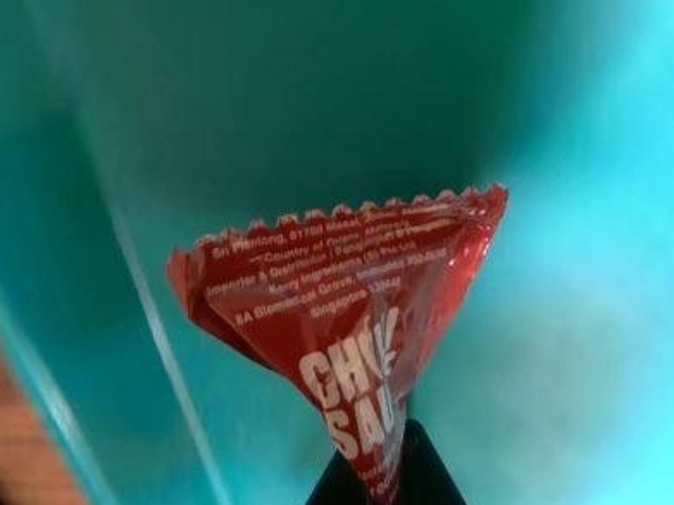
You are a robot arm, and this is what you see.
Relative to the camera, is pixel (147,357) nearer than pixel (331,52)? Return a boolean. False
how far between pixel (331,52) and the red packet at (352,305)
Give it in mm. 33 millimeters
From where the camera stands, is the red packet at (352,305) or pixel (202,424) closer? The red packet at (352,305)
At what distance from the camera does pixel (181,428) appear? Give it in mm. 115 millimeters
How far into the scene is pixel (156,119), counting from the camera? Give it in mm. 81 millimeters
Can you measure pixel (147,357) to pixel (202,424)? Give it in mm. 19 millimeters
How far do you reckon pixel (181,428) is from pixel (509,316)? Give it in mm. 69 millimeters
how far away is pixel (297,357) from pixel (156,119)
Give it in mm. 41 millimeters
